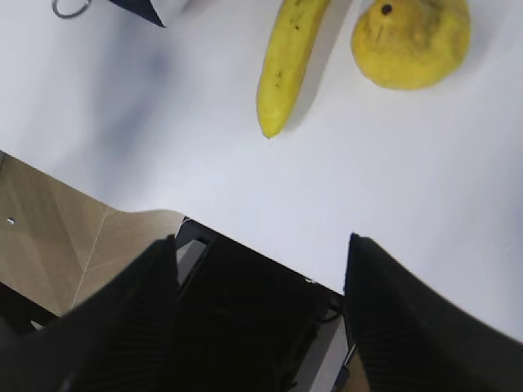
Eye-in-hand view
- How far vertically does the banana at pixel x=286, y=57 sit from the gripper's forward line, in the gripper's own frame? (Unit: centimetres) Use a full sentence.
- The up/down offset of the banana at pixel x=286, y=57 from the tool axis, in the tool frame, is 3.5 centimeters up.
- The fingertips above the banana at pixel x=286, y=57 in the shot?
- No.
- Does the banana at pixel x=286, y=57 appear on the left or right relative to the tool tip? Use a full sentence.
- To line up with the banana at pixel x=286, y=57, the gripper must shift right.
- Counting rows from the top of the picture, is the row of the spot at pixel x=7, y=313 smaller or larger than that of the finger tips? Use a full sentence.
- The row number is larger for the spot at pixel x=7, y=313.
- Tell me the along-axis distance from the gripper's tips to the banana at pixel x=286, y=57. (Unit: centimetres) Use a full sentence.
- The along-axis distance from the fingertips to the banana at pixel x=286, y=57 works out to 19.5 centimeters.
